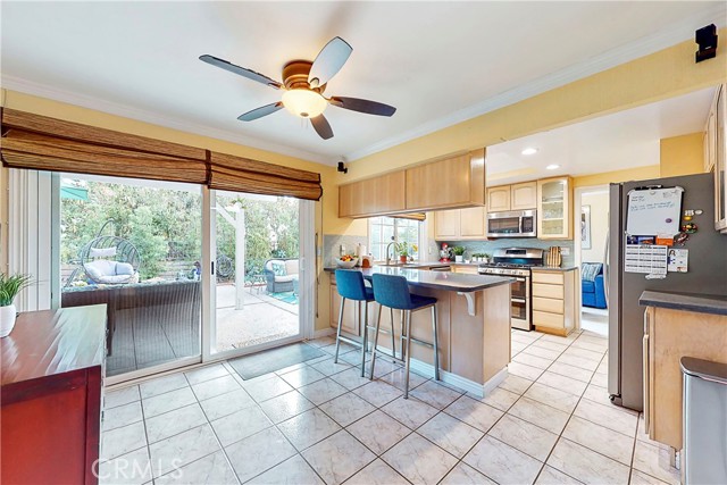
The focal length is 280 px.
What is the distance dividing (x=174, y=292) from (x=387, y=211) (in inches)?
93.3

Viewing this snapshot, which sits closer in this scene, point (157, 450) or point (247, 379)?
point (157, 450)

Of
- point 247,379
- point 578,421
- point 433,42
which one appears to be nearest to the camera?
point 433,42

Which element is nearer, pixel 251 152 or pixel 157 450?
pixel 157 450

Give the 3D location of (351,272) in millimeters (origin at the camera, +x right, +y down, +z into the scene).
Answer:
(-114, 283, 2713)

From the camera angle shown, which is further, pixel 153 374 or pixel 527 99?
pixel 153 374

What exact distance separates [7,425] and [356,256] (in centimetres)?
347

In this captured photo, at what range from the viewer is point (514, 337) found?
3771 mm

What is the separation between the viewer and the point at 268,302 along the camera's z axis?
12.6 ft

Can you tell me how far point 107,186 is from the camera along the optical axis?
8.07 ft

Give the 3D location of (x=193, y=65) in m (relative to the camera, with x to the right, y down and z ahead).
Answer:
(-1.11, -1.15, 1.85)

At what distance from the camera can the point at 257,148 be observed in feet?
10.4

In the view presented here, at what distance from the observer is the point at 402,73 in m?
1.91

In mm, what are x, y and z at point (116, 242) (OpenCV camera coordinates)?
(-2178, 0, 2500)

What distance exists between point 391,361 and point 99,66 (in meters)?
3.29

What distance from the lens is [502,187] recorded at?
15.5 feet

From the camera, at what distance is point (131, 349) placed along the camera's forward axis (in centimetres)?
257

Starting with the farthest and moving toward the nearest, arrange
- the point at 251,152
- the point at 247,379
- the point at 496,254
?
the point at 496,254, the point at 251,152, the point at 247,379

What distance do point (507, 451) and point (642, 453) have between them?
2.60ft

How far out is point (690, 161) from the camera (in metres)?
2.59

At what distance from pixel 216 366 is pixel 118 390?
744 mm

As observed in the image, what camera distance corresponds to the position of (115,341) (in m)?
2.49

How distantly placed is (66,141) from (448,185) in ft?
10.2
